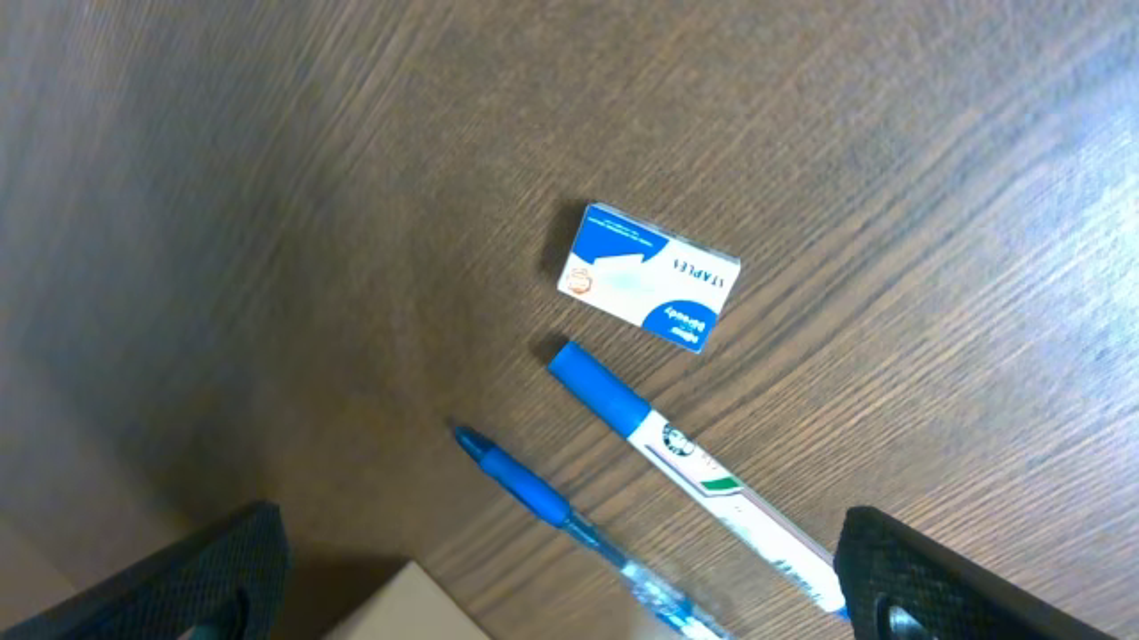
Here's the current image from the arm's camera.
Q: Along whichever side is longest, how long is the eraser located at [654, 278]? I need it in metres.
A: 0.051 m
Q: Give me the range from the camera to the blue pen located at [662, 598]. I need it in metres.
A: 0.226 m
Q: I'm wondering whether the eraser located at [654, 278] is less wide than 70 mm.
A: Yes
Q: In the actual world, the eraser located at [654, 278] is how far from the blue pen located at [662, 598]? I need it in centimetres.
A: 13.0 cm
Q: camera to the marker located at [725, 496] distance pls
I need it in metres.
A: 0.199 m
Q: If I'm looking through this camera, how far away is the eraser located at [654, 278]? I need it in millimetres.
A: 184 mm
